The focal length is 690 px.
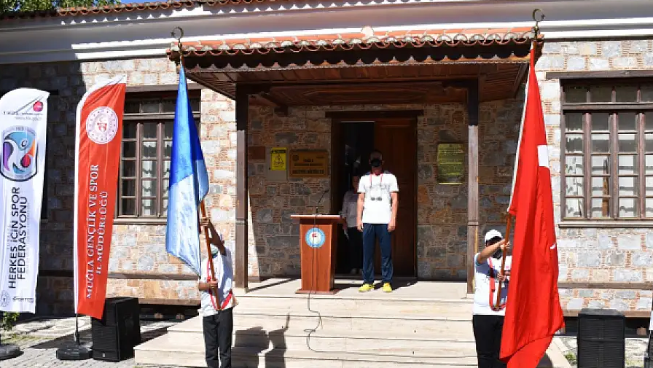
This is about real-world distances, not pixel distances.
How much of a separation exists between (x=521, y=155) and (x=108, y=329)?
4.96 m

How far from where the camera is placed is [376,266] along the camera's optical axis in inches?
422

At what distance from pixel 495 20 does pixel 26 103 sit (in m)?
6.30

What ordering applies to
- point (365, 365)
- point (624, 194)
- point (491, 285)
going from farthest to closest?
point (624, 194) > point (365, 365) > point (491, 285)

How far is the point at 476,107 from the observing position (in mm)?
8194

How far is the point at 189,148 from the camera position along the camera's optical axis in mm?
6695

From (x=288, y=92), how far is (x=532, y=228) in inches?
176

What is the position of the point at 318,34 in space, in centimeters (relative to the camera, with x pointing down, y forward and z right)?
(-222, 1027, -12)

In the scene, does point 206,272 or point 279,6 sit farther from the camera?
point 279,6

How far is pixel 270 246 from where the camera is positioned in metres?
10.6

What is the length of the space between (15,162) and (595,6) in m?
7.76

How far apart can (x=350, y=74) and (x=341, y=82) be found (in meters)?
0.36

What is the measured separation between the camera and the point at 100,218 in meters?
8.06

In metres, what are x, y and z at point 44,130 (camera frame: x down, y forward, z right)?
(-0.65, 8.47, -3.45)

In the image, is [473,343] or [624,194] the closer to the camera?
[473,343]

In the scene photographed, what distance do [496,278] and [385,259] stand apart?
2.88 metres

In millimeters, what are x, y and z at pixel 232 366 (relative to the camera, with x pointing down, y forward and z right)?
(1945, 7267, -1003)

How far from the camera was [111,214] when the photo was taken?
8112 mm

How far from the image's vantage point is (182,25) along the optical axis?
34.6 ft

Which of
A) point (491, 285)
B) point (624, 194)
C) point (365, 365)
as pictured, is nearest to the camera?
point (491, 285)

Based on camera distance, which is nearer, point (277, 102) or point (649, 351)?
point (649, 351)

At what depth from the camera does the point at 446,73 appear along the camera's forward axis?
8.27 metres

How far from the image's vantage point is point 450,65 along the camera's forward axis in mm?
7821
